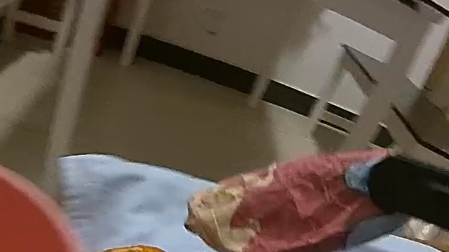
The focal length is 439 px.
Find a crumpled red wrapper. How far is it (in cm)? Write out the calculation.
Position in the image: (285, 210)
Opposite edges: (197, 236), (367, 194)
Apparent size = sqrt((367 - 197)^2 + (236 - 194)^2) = 175 px
Physical size ≈ 7.1 cm
Depth = focal length * physical size / apparent size = 439 * 7.1 / 175 = 17.8 cm
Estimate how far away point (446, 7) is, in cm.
175.8
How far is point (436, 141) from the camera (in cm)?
101.7
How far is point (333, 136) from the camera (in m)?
2.028
